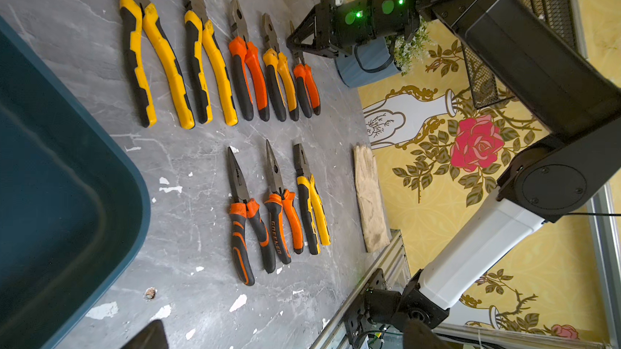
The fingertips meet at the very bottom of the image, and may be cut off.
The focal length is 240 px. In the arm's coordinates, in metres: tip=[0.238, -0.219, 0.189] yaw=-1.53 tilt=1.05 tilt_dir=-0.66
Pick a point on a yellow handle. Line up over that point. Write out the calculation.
Yellow handle: pixel (150, 24)
Where the gripper would land: (129, 296)
Error right in the picture ≈ -0.021 m (measured in the arm's xy plane; from this camera angle, the point appears right of the landing spot)
Error up in the picture ≈ 0.247 m
Picture right, in the arm's axes = (cos(yaw), sin(yaw)) = (cos(-1.53), sin(-1.53)) = (0.041, -0.999)
Picture up, in the arm's axes = (-sin(yaw), cos(yaw)) = (0.999, 0.041)
Move = error right * picture right + error up * picture up = -0.021 * (0.041, -0.999) + 0.247 * (0.999, 0.041) = (0.246, 0.031) m
Goal = tip + move = (0.238, -0.219) + (0.246, 0.031) = (0.484, -0.188) m
Distance to move = sqrt(0.246^2 + 0.031^2) = 0.248 m
Already lined up (within 0.02 m)? 0.248 >= 0.02, so no
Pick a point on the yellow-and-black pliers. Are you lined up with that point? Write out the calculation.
Yellow-and-black pliers: pixel (310, 200)
Where the gripper would land: (129, 296)
Error right in the picture ≈ 0.246 m
Error up in the picture ≈ 0.121 m
Picture right, in the arm's axes = (cos(yaw), sin(yaw)) = (cos(-1.53), sin(-1.53)) = (0.041, -0.999)
Picture up, in the arm's axes = (-sin(yaw), cos(yaw)) = (0.999, 0.041)
Move = error right * picture right + error up * picture up = 0.246 * (0.041, -0.999) + 0.121 * (0.999, 0.041) = (0.131, -0.241) m
Goal = tip + move = (0.238, -0.219) + (0.131, -0.241) = (0.369, -0.460) m
Distance to move = sqrt(0.131^2 + (-0.241)^2) = 0.274 m
Lined up (within 0.02 m)? 0.274 >= 0.02, so no
